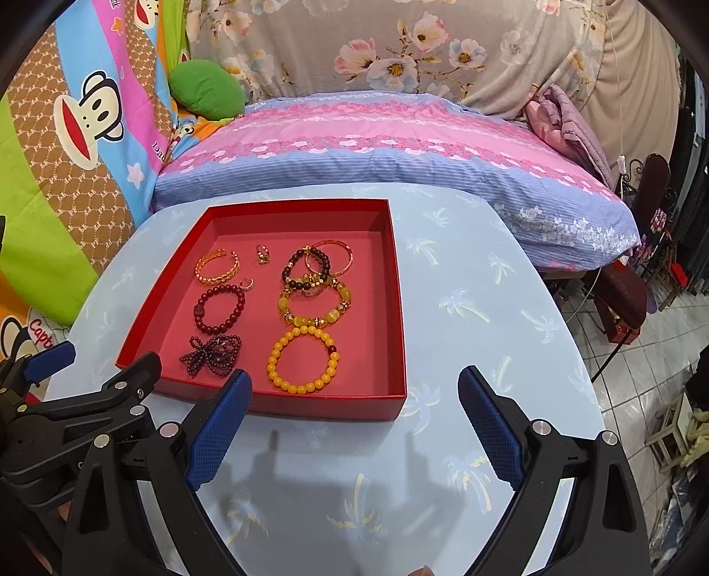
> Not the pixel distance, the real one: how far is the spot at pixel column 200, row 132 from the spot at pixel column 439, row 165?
About 71.3 centimetres apart.
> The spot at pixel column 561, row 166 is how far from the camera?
I'd estimate 58.9 centimetres.
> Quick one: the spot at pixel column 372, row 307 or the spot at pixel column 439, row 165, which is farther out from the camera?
The spot at pixel column 439, row 165 is more distant.
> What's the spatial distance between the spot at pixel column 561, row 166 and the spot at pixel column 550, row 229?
Around 35.0 centimetres.
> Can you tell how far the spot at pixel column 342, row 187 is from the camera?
That's 44.4 centimetres.
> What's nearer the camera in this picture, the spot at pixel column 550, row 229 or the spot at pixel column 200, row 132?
The spot at pixel column 550, row 229 is nearer the lens.
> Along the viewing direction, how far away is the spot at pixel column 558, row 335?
Close to 23.8 centimetres.
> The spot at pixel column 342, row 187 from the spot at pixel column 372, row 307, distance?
About 26.9 centimetres apart.
